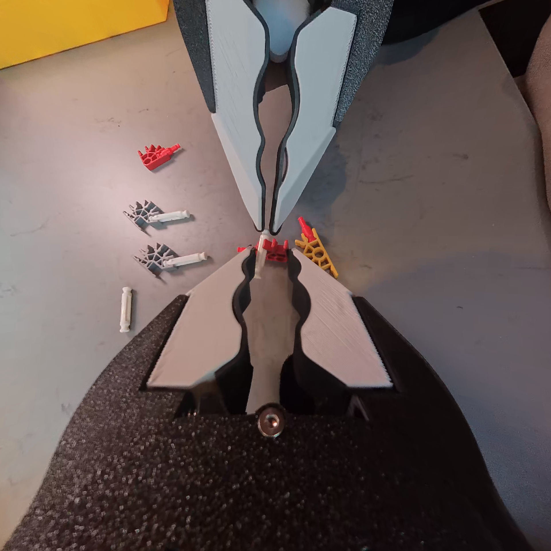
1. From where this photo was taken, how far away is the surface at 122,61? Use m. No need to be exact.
approx. 0.27 m
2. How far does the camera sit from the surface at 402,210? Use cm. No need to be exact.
approx. 16 cm
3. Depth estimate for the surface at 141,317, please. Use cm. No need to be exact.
approx. 17 cm
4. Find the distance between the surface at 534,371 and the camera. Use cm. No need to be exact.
approx. 12 cm
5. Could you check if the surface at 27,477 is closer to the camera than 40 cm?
yes
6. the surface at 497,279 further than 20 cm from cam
no
